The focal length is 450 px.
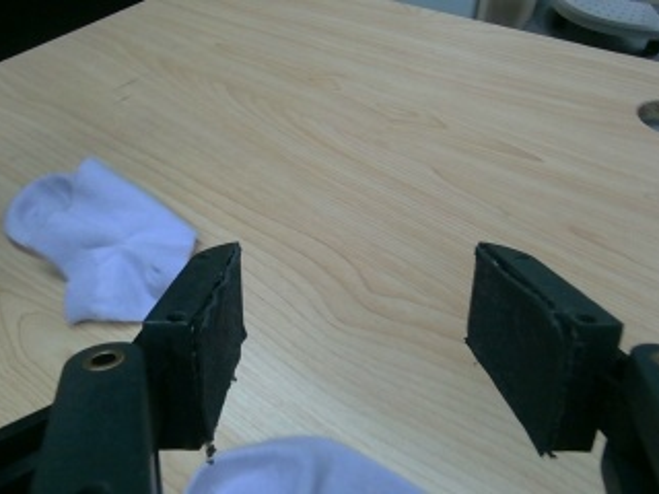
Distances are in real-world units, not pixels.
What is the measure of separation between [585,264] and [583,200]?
0.176 ft

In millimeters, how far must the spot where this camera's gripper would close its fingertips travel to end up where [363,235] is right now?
156

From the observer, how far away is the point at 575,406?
72 mm

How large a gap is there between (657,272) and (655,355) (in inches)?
8.58

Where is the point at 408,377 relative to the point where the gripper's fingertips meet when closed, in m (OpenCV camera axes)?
(0.030, 0.054, 0.095)

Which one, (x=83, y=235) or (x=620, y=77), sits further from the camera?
(x=620, y=77)

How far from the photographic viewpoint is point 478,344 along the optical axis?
9.8 cm

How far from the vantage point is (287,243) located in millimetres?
265

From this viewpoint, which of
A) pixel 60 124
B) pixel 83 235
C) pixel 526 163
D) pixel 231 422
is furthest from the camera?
pixel 60 124

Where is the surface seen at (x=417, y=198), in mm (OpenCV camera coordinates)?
(55, -31, 287)

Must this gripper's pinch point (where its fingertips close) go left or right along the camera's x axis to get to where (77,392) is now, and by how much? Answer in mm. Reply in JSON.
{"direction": "left", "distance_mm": 40}

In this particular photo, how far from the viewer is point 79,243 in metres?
0.250

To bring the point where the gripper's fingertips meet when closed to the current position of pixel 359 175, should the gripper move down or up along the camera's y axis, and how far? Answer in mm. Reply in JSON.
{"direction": "up", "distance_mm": 54}

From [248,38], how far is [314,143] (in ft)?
0.640

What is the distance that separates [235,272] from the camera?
0.095m

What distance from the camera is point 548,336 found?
74 millimetres

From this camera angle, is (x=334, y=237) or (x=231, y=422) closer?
(x=231, y=422)

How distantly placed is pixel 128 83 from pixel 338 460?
0.368 metres

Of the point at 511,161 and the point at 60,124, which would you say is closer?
the point at 511,161

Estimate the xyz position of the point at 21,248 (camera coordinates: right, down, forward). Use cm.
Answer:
(-18.9, 0.1, 26.8)

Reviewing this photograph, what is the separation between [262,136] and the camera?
33.5cm

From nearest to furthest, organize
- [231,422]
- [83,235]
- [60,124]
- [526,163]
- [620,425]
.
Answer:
1. [620,425]
2. [231,422]
3. [83,235]
4. [526,163]
5. [60,124]

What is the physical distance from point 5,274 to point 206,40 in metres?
0.307

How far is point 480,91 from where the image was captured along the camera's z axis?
1.210ft

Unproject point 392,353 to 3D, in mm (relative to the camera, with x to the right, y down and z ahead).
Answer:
(30, 51, 216)

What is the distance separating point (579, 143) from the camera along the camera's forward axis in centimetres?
32.0

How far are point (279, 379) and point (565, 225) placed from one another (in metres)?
0.189
